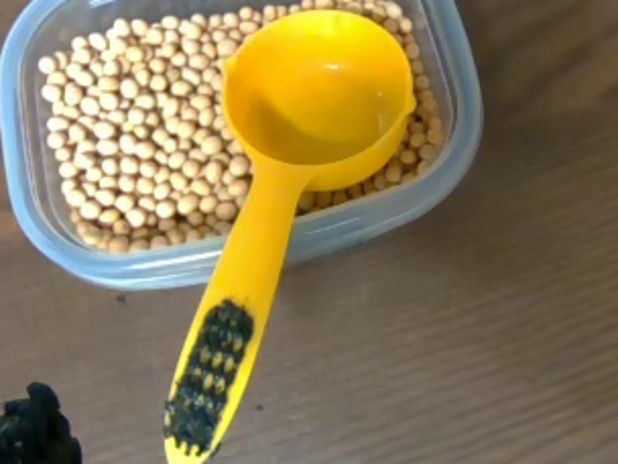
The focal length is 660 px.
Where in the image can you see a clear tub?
[436,31]

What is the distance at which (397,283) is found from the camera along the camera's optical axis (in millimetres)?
278

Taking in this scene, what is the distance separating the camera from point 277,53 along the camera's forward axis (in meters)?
0.239

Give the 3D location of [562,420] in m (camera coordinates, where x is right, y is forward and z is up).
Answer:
(0.101, 0.257, -0.075)

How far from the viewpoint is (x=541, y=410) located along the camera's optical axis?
0.259 m

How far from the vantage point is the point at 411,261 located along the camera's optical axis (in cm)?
27.9

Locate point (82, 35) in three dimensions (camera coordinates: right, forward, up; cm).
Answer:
(-8.2, 24.9, 7.2)

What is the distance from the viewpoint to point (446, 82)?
22.3 centimetres

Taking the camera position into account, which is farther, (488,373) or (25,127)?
(488,373)

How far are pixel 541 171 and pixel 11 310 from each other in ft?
0.770

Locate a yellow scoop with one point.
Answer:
(316, 94)

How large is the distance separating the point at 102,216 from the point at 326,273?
0.309 ft

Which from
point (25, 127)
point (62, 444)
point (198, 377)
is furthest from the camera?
point (25, 127)

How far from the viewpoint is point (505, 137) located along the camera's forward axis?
0.938 feet

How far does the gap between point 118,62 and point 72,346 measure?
12.0 centimetres

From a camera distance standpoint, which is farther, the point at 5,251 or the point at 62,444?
the point at 5,251

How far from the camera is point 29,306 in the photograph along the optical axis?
0.293 m

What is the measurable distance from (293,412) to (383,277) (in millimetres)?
65

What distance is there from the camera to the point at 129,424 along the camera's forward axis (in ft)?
0.912
